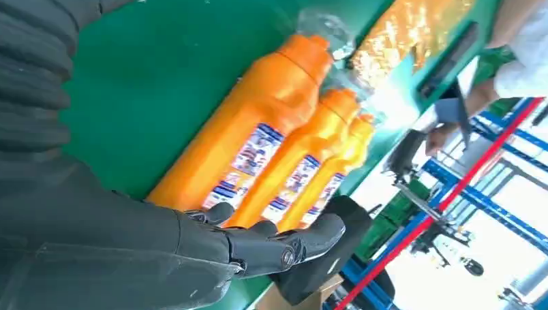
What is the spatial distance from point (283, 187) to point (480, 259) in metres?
4.375

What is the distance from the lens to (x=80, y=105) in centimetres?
21.6

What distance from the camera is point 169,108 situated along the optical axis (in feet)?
0.885

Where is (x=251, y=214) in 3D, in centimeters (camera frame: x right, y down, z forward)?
(-2.8, 7.5, 37.3)

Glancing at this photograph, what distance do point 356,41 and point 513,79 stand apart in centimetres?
72.9

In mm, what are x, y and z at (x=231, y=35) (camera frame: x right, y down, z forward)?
(-39, -109, 266)

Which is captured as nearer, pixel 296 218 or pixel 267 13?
pixel 267 13

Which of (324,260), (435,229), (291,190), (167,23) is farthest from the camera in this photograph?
(435,229)

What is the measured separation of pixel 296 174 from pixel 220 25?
19.8cm

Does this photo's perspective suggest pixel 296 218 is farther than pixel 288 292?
No

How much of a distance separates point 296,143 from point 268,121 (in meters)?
0.090

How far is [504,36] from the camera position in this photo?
2.304ft

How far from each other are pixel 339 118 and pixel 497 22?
1.900 ft

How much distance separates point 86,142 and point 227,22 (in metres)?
0.156

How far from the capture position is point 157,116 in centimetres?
26.7

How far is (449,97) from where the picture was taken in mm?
787

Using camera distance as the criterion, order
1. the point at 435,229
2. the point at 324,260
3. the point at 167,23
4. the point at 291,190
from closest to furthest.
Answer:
the point at 167,23 → the point at 291,190 → the point at 324,260 → the point at 435,229

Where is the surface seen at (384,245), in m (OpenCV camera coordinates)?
(0.957, 0.785, 2.546)

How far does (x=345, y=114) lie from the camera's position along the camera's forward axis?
1.247ft

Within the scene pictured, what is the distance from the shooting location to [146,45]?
0.729 feet

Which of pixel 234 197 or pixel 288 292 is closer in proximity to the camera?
pixel 234 197

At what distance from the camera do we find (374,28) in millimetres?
395

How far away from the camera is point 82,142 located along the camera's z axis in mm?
235
